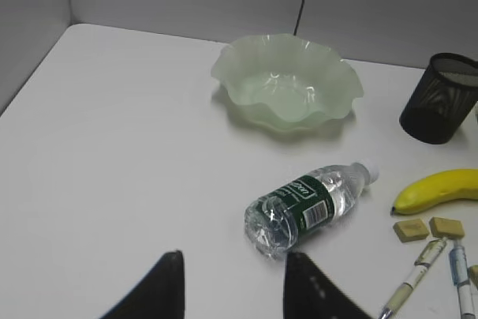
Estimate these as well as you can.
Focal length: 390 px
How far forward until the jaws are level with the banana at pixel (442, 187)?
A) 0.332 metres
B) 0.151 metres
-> A) 0.332 metres
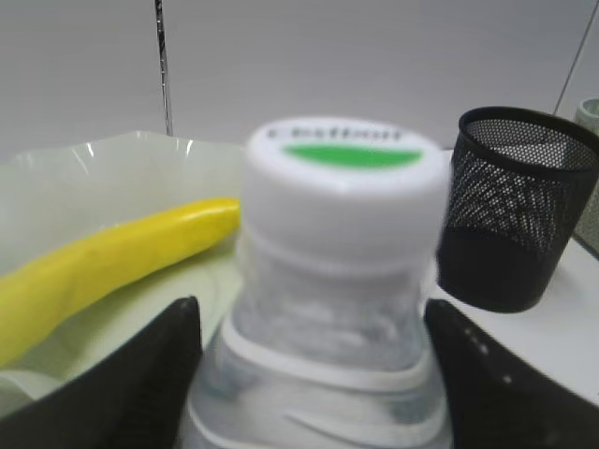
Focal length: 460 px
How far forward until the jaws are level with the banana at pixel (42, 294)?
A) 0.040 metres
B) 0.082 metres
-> B) 0.082 metres
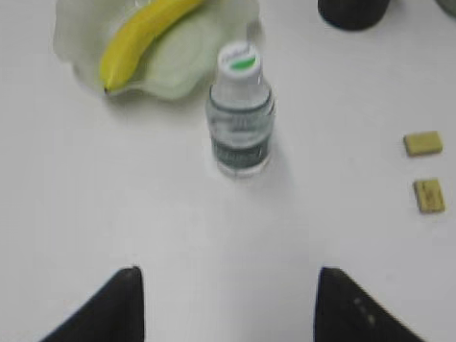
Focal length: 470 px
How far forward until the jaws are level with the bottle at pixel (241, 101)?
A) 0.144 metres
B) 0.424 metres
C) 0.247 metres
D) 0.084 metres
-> C) 0.247 metres
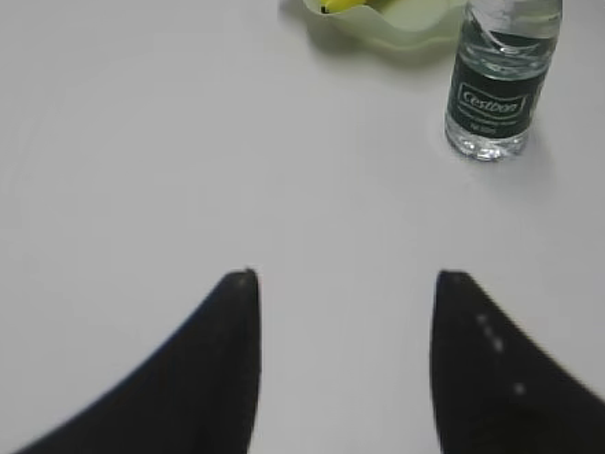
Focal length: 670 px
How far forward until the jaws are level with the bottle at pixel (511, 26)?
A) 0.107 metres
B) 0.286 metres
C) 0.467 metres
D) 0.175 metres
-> B) 0.286 metres
